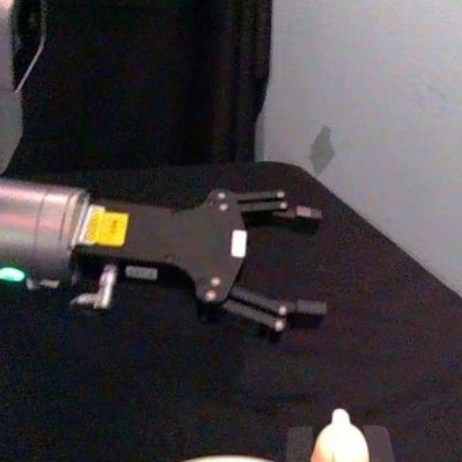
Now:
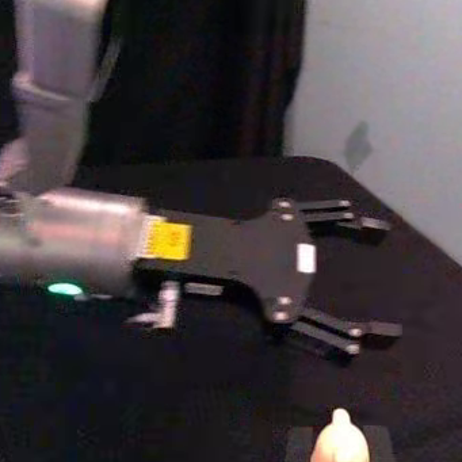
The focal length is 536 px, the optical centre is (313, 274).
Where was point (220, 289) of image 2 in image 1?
[155, 272]
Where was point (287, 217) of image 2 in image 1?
[223, 207]
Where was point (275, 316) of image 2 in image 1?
[206, 296]
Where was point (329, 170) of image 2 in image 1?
[292, 172]
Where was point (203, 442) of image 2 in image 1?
[151, 422]
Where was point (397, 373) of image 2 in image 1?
[344, 359]
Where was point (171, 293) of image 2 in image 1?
[109, 276]
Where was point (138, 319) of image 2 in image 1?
[79, 300]
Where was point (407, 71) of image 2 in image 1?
[362, 76]
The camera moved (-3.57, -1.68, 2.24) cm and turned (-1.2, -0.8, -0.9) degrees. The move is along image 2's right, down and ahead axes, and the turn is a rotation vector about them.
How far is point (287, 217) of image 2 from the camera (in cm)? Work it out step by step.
Same point in image 1: (223, 207)
Lens distortion: small
Without the rotation = (223, 207) rotated by (1.2, 0.8, 0.9) degrees = (232, 194)
Disparity in x = 232 - 287 = -55 px
Pixels from centre = 232 - 313 = -81 px
Depth = (focal length * move right - pixels from centre * move ahead) / disparity = (536 * (-3.57) - (-81) * 2.24) / (-55) = (-1913.52 - (-181.44)) / (-55) = -1732.08 / (-55) = 31.5 cm
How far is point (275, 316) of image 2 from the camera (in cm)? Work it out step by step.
Same point in image 1: (206, 296)
Lens distortion: small
Without the rotation = (206, 296) rotated by (1.2, 0.8, 0.9) degrees = (214, 283)
Disparity in x = 214 - 275 = -61 px
Pixels from centre = 214 - 313 = -99 px
Depth = (focal length * move right - pixels from centre * move ahead) / disparity = (536 * (-3.57) - (-99) * 2.24) / (-61) = (-1913.52 - (-221.76)) / (-61) = -1691.76 / (-61) = 27.7 cm
